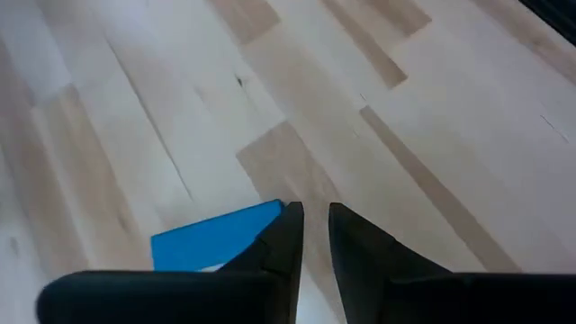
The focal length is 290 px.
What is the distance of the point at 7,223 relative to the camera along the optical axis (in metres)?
0.229

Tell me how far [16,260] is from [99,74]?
0.160m

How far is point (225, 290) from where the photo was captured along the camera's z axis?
35mm

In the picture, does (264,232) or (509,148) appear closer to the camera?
(264,232)

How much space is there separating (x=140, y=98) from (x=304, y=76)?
0.135 meters

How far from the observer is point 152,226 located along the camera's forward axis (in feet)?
0.688

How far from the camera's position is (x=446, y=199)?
18.3cm

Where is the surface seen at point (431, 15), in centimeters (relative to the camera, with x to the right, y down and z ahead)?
(10.5, -11.1, 21.5)

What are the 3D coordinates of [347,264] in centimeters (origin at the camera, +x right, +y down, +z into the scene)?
(1.6, 2.8, 8.2)

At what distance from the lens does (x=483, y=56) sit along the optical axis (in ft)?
0.661

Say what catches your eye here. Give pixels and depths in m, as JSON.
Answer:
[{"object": "blue bar", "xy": [214, 238], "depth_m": 0.186}]

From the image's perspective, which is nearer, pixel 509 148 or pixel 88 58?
pixel 509 148

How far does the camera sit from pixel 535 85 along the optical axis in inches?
7.53

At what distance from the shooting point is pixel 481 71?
0.199 meters

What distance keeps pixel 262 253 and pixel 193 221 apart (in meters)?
0.154

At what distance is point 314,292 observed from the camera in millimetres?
182

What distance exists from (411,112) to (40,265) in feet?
0.962

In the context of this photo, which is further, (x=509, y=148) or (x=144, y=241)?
(x=144, y=241)
